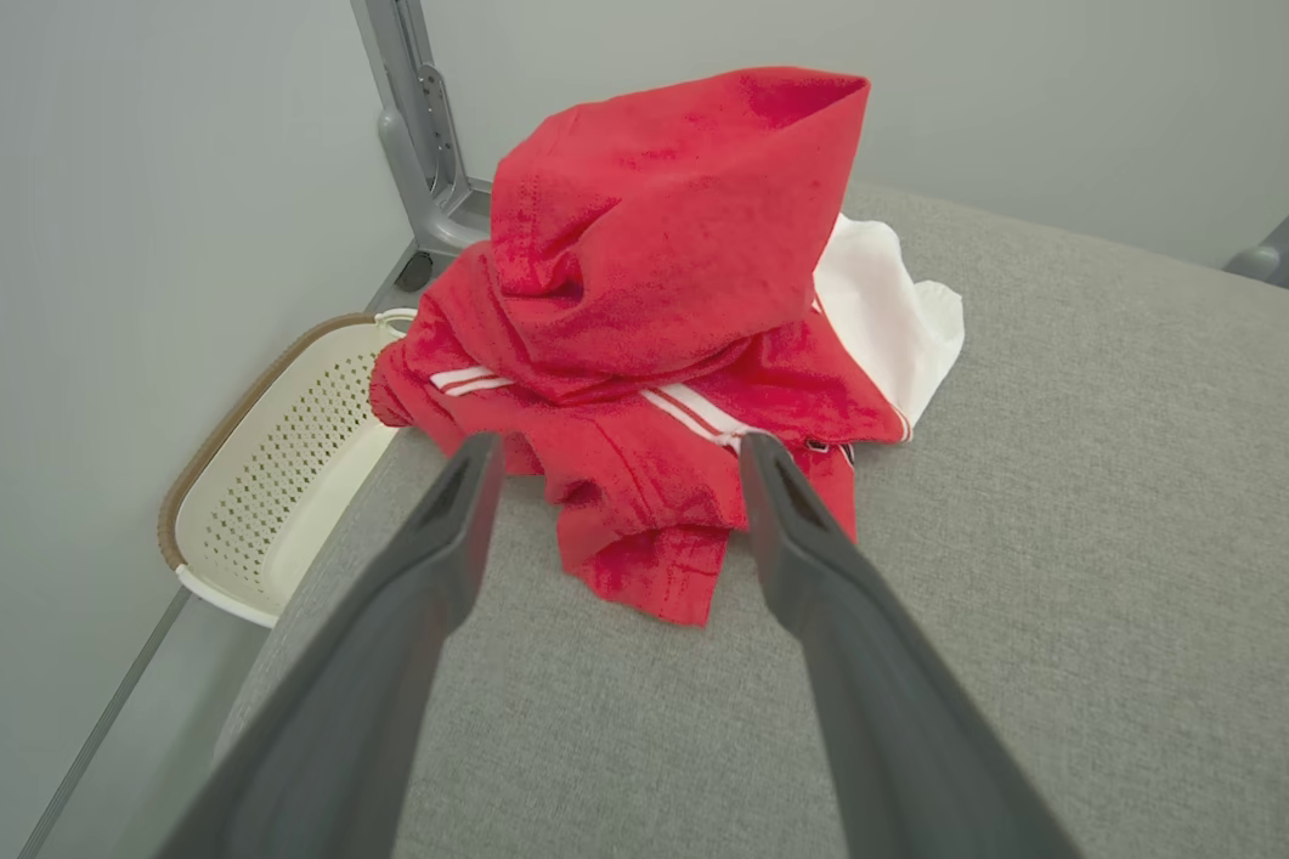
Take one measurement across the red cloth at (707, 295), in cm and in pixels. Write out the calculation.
Actual size ≈ 20.4 cm
Endpoints: (558, 535), (845, 76)
Apparent size = √((845 − 558)² + (535 − 76)²) = 541 px
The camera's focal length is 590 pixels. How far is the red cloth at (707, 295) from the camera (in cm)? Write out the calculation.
Depth = focal length × actual size ÷ apparent size = 590 × 20.4 ÷ 541 = 22.2 cm
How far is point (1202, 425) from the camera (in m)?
0.279
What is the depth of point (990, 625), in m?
0.230
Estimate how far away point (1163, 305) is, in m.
0.336
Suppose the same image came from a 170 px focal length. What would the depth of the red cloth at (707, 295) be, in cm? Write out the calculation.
Depth = focal length × actual size ÷ apparent size = 170 × 20.4 ÷ 541 = 6.4 cm
